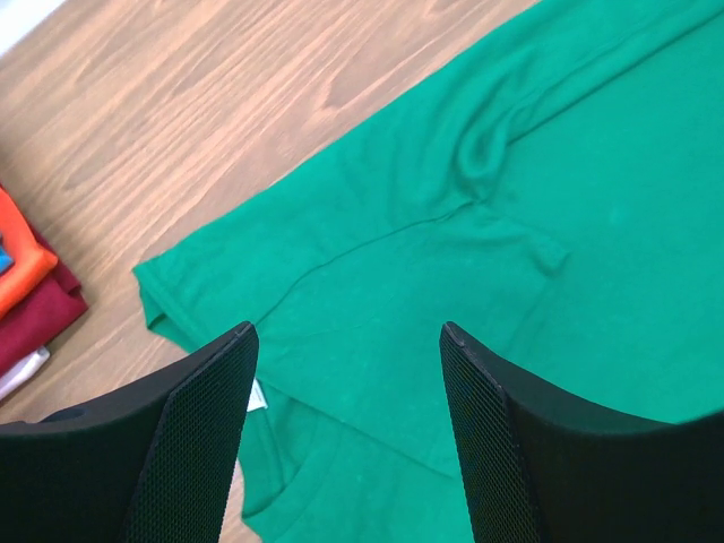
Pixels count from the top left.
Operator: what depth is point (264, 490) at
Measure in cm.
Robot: around 29.6 cm
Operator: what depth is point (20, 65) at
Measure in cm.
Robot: around 37.1 cm
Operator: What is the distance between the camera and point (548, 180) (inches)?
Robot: around 11.8 in
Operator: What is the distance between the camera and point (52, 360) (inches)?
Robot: around 13.0 in
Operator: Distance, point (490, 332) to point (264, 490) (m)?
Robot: around 0.184 m
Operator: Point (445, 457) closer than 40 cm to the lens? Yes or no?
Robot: yes
